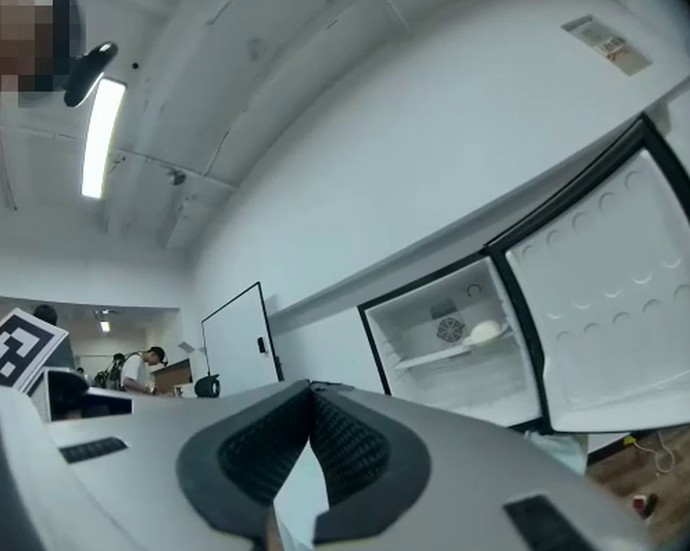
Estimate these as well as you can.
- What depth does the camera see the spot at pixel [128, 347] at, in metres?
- About 2.68 m from the camera.
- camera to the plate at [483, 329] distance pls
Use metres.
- It's about 0.52 m away.
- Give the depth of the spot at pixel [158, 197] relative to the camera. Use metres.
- 1.92 m, roughly.
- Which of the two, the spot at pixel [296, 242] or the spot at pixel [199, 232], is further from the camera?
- The spot at pixel [199, 232].
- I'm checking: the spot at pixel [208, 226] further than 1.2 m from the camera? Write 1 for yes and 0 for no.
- 1
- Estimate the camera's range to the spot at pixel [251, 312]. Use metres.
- Somewhere near 1.47 m.
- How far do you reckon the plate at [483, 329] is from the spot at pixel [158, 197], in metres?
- roughly 3.22 m
